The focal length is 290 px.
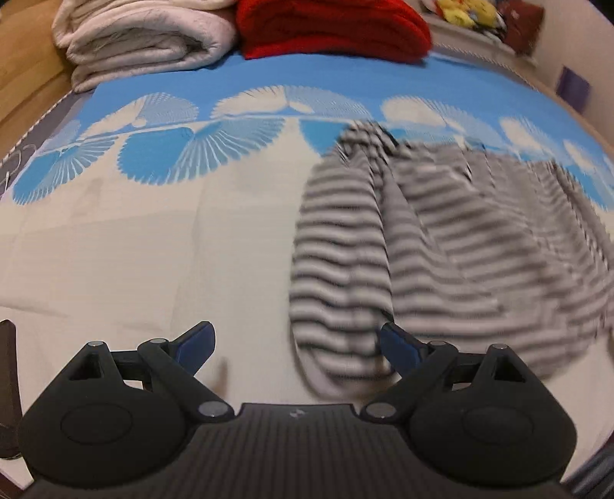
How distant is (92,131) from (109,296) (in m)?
0.430

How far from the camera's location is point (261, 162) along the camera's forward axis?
1.161 feet

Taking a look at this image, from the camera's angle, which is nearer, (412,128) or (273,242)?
(273,242)

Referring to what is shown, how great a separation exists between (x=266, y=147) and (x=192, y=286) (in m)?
0.224

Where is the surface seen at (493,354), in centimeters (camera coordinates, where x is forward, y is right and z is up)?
(7.5, 6.5, -3.4)

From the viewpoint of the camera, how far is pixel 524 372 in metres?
0.063

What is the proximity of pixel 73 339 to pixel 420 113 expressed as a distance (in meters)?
0.644

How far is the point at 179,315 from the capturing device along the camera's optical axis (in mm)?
231

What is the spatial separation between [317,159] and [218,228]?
16.2cm

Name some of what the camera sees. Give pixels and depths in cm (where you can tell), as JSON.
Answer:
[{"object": "folded blanket", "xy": [141, 42], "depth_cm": 54.5}, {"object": "striped garment", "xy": [441, 246]}, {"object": "bedsheet", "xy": [134, 249], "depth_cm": 27.1}]

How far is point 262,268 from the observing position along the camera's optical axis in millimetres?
261

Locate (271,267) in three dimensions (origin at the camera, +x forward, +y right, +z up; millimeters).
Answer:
(262, -26, -13)

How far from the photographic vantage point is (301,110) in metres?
0.445

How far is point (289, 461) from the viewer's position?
0.043 m

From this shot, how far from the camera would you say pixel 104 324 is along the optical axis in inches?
8.65

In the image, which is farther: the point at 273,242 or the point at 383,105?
the point at 383,105

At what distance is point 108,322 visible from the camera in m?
0.221

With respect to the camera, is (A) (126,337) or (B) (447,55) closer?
(A) (126,337)
